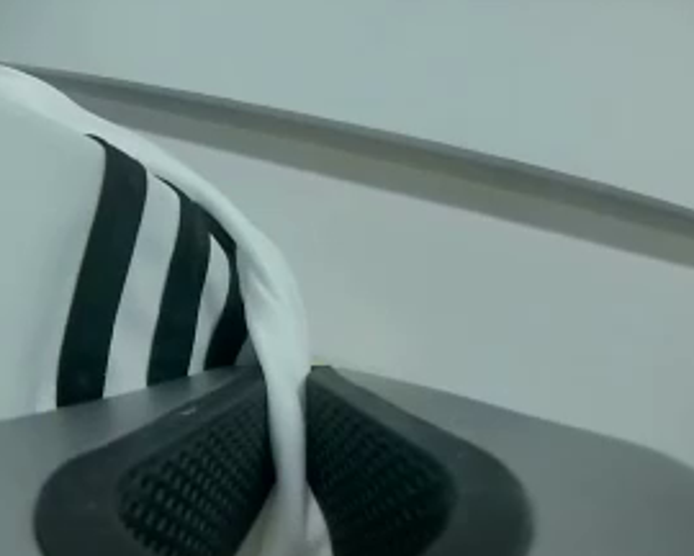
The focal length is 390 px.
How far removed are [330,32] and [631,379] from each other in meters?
1.54

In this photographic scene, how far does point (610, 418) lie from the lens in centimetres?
123.4

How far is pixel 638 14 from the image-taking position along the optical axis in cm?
97.2

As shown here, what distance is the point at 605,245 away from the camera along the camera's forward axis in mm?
1172

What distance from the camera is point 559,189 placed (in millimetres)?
1168

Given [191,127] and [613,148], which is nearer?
[613,148]

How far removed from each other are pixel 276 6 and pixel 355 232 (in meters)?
0.84

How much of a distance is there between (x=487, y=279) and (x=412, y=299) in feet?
0.80

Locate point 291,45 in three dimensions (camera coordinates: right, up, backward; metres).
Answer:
(-0.174, 0.760, -1.113)

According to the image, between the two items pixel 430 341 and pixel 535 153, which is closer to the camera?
pixel 535 153

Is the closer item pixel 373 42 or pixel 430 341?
pixel 373 42

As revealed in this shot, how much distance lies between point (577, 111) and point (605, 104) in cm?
10.7

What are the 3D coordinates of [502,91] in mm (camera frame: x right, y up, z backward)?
(492, 546, -1065)

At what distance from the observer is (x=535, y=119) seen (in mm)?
1067

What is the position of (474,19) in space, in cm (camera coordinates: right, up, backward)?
(43.2, 79.8, -104.0)

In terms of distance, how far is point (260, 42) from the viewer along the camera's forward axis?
44.17 inches

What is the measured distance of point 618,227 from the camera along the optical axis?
3.802 feet

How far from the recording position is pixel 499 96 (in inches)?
42.06

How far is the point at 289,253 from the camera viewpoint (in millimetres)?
1307

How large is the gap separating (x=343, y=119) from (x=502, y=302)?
766 mm

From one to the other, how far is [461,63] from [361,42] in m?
0.33
